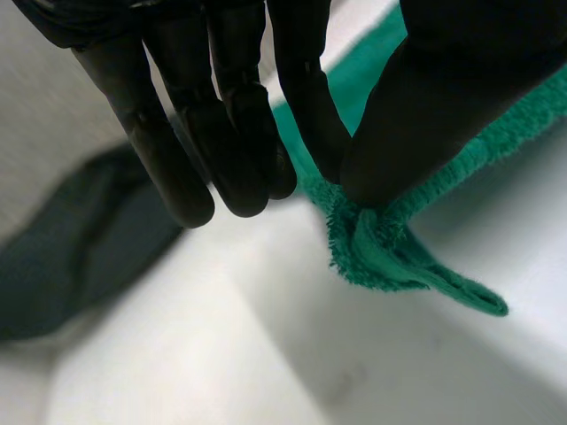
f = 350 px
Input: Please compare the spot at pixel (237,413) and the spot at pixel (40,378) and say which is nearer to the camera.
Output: spot at pixel (237,413)
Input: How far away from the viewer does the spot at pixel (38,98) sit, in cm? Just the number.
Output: 54.7
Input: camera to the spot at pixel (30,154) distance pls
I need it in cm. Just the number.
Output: 56.3
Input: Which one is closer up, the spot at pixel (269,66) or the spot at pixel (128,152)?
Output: spot at pixel (128,152)
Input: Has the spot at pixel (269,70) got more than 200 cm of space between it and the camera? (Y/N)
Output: N.
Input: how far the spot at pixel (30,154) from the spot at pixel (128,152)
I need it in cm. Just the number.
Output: 28.3
